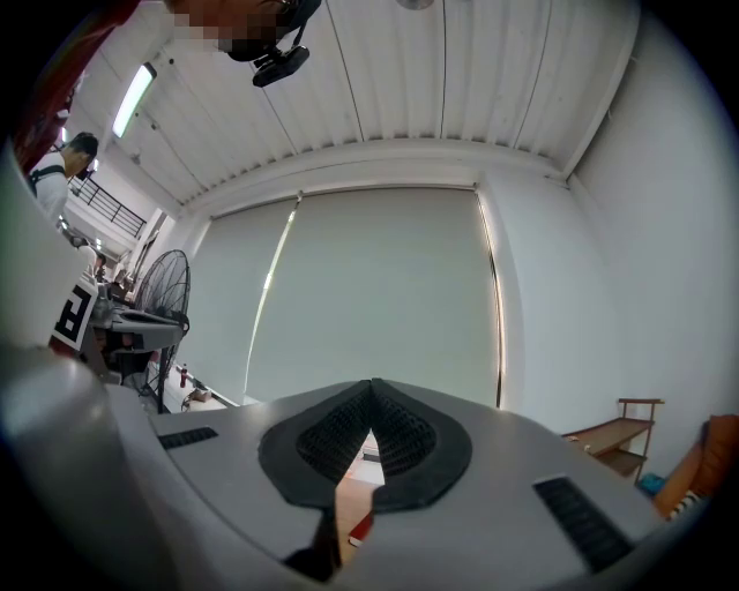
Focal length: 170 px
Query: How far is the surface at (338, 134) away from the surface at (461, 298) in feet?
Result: 5.9ft
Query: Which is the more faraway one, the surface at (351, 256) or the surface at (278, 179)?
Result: the surface at (278, 179)
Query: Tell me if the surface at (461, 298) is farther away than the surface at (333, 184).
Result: no
